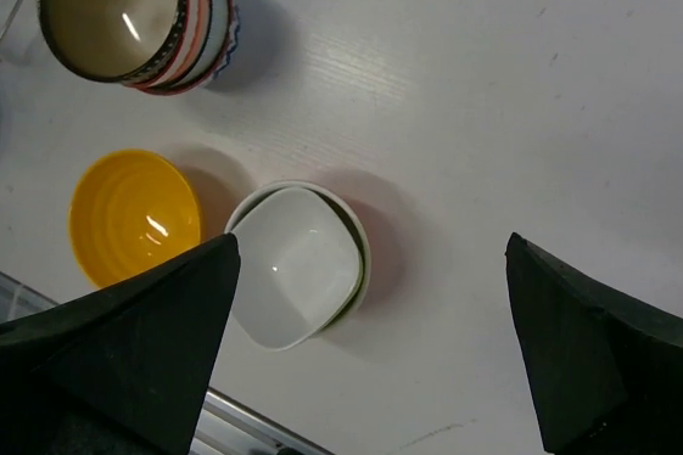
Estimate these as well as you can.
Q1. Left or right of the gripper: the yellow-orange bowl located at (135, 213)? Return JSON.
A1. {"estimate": "left"}

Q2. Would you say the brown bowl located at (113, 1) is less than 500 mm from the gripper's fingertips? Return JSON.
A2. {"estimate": true}

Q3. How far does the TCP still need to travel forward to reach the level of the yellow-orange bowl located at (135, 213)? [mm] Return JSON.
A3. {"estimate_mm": 168}

